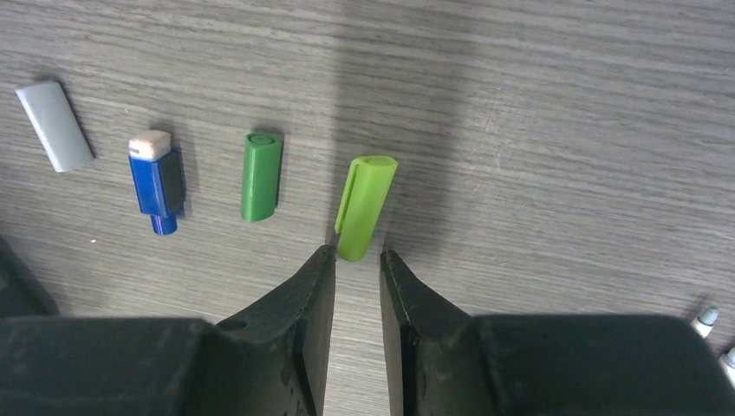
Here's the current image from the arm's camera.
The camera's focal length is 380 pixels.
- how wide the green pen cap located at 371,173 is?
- 1.4 cm.
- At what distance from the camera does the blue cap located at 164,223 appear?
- 14.3 cm.
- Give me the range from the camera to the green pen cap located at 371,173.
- 12.0 cm.
